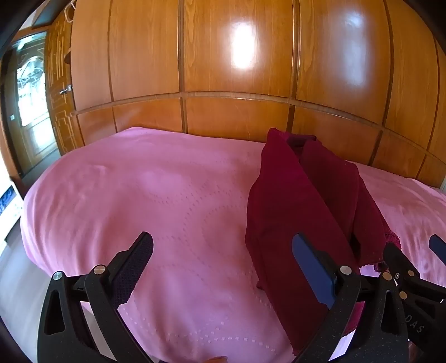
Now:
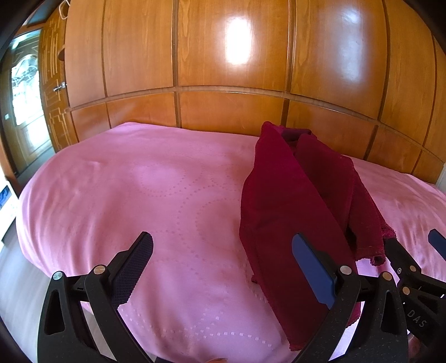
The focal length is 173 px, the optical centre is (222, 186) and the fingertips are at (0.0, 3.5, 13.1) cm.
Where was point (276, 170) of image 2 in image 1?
[280, 176]
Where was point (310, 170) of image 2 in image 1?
[313, 176]
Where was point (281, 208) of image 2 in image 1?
[284, 213]
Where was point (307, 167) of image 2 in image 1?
[311, 172]
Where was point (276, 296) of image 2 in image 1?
[280, 300]
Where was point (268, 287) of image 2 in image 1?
[273, 292]
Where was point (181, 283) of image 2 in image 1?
[187, 288]
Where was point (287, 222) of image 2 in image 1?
[291, 227]
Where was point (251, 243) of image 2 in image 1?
[257, 249]
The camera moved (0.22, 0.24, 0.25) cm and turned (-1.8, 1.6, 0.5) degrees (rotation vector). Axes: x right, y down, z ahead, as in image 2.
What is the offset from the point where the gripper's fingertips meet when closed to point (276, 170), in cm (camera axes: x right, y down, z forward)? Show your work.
In image 1: (280, 176)
Lens distortion: small
With the camera's turn undone = (280, 176) rotated by (1.8, -1.6, -0.5) degrees = (275, 170)
Disparity in x = 275 - 276 = -1 px, too small to triangulate
Estimated depth ≈ 25.3 cm
Right of the camera ≈ 8.1 cm
Down from the camera ≈ -2.4 cm
From the fingertips = (right, down, depth) - fingertips = (8.1, -2.4, 25.3) - (0.0, 3.5, 13.1) = (8.1, -5.9, 12.2) cm
Between the fingers? no
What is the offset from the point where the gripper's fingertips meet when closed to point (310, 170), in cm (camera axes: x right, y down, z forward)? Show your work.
In image 1: (313, 176)
Lens distortion: too large to triangulate
Estimated depth ≈ 29.9 cm
Right of the camera ≈ 16.7 cm
Down from the camera ≈ -3.0 cm
From the fingertips = (right, down, depth) - fingertips = (16.7, -3.0, 29.9) - (0.0, 3.5, 13.1) = (16.7, -6.5, 16.8) cm
Between the fingers? no
